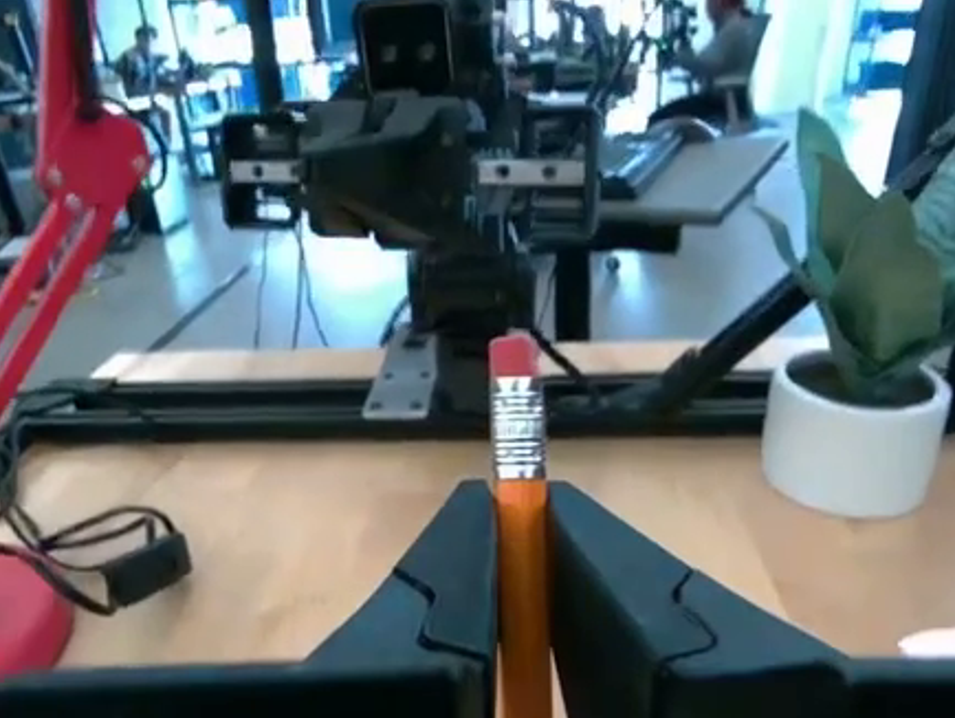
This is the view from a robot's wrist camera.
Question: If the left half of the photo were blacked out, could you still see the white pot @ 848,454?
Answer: yes

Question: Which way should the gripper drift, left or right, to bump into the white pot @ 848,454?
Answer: right

